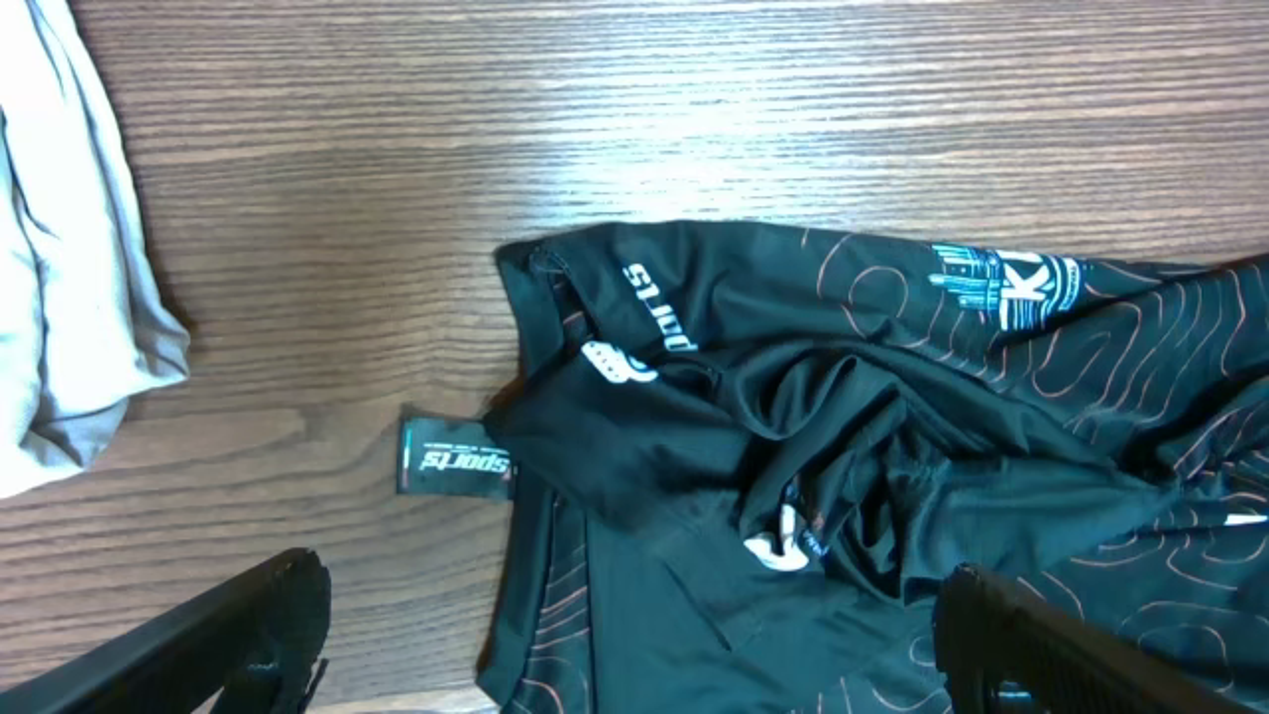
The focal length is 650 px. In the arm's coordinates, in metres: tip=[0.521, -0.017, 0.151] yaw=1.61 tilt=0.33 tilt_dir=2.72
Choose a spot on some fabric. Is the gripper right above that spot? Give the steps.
Fabric: pixel (988, 405)
Going straight down, the gripper lands at: (572, 387)
Error right in the picture: about 0.165 m
Error up in the picture: about -0.009 m
Picture right, in the arm's axes = (cos(yaw), sin(yaw)) = (cos(1.61), sin(1.61)) = (-0.039, 0.999)
Picture up, in the arm's axes = (-sin(yaw), cos(yaw)) = (-0.999, -0.039)
Move = error right * picture right + error up * picture up = 0.165 * (-0.039, 0.999) + (-0.009) * (-0.999, -0.039) = (0.003, 0.165) m
Target = tip + move = (0.521, -0.017) + (0.003, 0.165) = (0.524, 0.148) m
Length of the move = sqrt(0.003^2 + 0.165^2) = 0.165 m
Lined up (within 0.02 m)? 0.165 >= 0.02, so no
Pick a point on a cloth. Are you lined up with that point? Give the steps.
Cloth: pixel (94, 344)
Going straight down, the gripper lands at: (572, 387)
Error right in the picture: about -0.144 m
Error up in the picture: about 0.020 m
Picture right, in the arm's axes = (cos(yaw), sin(yaw)) = (cos(1.61), sin(1.61)) = (-0.039, 0.999)
Picture up, in the arm's axes = (-sin(yaw), cos(yaw)) = (-0.999, -0.039)
Move = error right * picture right + error up * picture up = -0.144 * (-0.039, 0.999) + 0.020 * (-0.999, -0.039) = (-0.014, -0.145) m
Target = tip + move = (0.521, -0.017) + (-0.014, -0.145) = (0.507, -0.162) m
Length of the move = sqrt((-0.014)^2 + (-0.145)^2) = 0.146 m
Lined up (within 0.02 m)? 0.146 >= 0.02, so no
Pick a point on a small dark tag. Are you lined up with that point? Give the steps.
Small dark tag: pixel (457, 465)
Going straight down, the gripper lands at: (572, 387)
Error right in the picture: about -0.044 m
Error up in the picture: about -0.032 m
Picture right, in the arm's axes = (cos(yaw), sin(yaw)) = (cos(1.61), sin(1.61)) = (-0.039, 0.999)
Picture up, in the arm's axes = (-sin(yaw), cos(yaw)) = (-0.999, -0.039)
Move = error right * picture right + error up * picture up = -0.044 * (-0.039, 0.999) + (-0.032) * (-0.999, -0.039) = (0.034, -0.043) m
Target = tip + move = (0.521, -0.017) + (0.034, -0.043) = (0.555, -0.060) m
Length of the move = sqrt(0.034^2 + (-0.043)^2) = 0.055 m
Lined up (within 0.02 m)? 0.055 >= 0.02, so no
